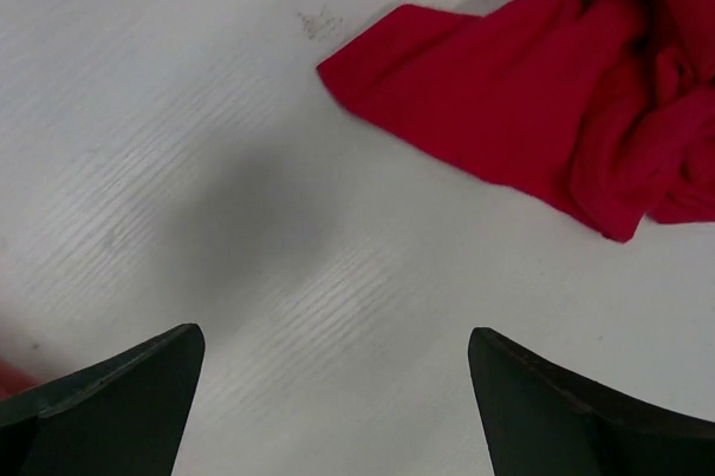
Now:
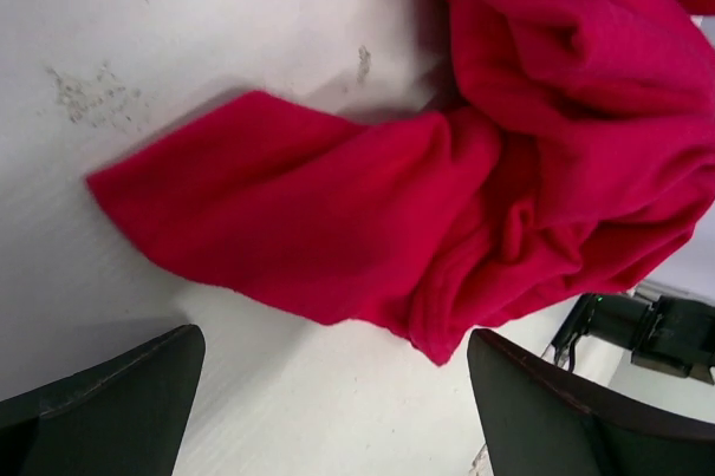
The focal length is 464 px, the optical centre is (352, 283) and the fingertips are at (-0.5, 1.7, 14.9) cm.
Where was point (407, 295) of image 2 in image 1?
[564, 166]
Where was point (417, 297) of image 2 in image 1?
[574, 167]
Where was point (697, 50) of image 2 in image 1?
out of view
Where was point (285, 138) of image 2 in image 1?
[430, 31]
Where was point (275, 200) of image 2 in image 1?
[424, 72]
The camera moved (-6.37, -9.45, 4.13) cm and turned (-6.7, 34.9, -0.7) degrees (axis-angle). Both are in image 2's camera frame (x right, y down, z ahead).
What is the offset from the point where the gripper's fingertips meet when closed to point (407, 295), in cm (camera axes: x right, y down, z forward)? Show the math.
Match in image 1: (564, 166)
Lens distortion: small
With the camera's turn undone = (564, 166) rotated by (6.7, -34.9, 0.7) degrees = (271, 117)
Disparity in y = 117 - 295 = -178 px
Pixels from centre = 117 - 283 = -166 px
Depth = (focal length * move down - pixels from centre * move ahead) / disparity = (464 * (-9.45) - (-166) * 4.13) / (-178) = (-4384.8 - (-685.58)) / (-178) = -3699.22 / (-178) = 20.8 cm
Right of the camera = (x - centre x) * depth / focal length = (407 - 352) * 20.8 / 464 = 2.5 cm
Down from the camera = (y - centre y) * depth / focal length = (295 - 283) * 20.8 / 464 = 0.5 cm
From the fingertips = (right, down, depth) - fingertips = (2.5, 0.5, 20.8) - (-0.5, 1.7, 14.9) = (3.0, -1.2, 5.9) cm
If I closed now, would that point be between the fingertips? no
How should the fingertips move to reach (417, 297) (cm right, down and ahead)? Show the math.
Match in image 1: (574, 167)
Lens distortion: small
With the camera's turn undone = (574, 167) rotated by (6.7, -34.9, 0.7) degrees = (279, 120)
Disparity in y = 120 - 297 = -177 px
Pixels from centre = 120 - 283 = -163 px
Depth = (focal length * move down - pixels from centre * move ahead) / disparity = (464 * (-9.45) - (-163) * 4.13) / (-177) = (-4384.8 - (-673.19)) / (-177) = -3711.61 / (-177) = 21.0 cm
Right of the camera = (x - centre x) * depth / focal length = (417 - 352) * 21.0 / 464 = 2.9 cm
Down from the camera = (y - centre y) * depth / focal length = (297 - 283) * 21.0 / 464 = 0.6 cm
From the fingertips = (right, down, depth) - fingertips = (2.9, 0.6, 21.0) - (-0.5, 1.7, 14.9) = (3.4, -1.1, 6.1) cm
If I closed now, would that point be between the fingertips? no
